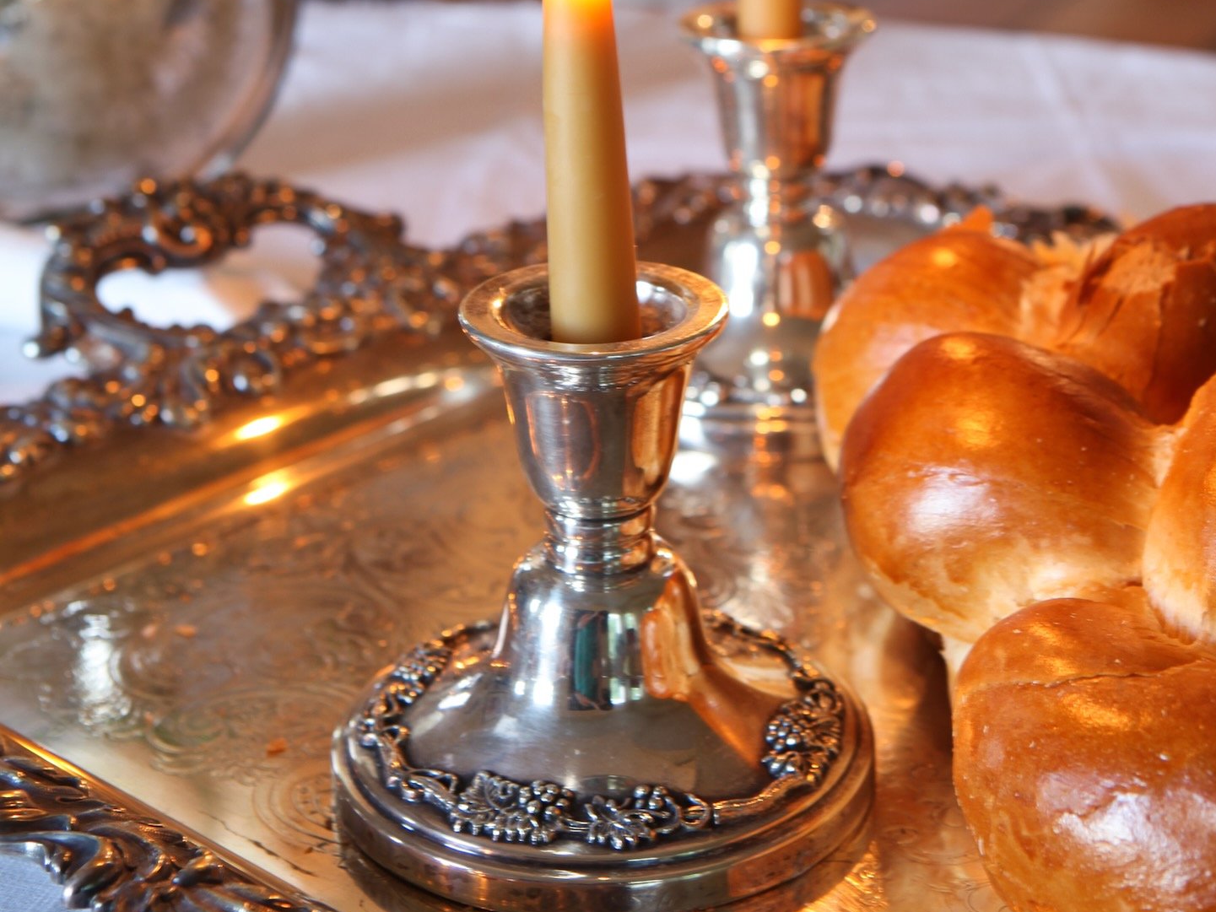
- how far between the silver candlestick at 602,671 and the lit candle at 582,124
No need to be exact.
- 9 cm
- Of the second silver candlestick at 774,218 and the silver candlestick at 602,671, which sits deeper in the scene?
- The second silver candlestick
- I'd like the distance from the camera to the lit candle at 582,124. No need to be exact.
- 44 cm
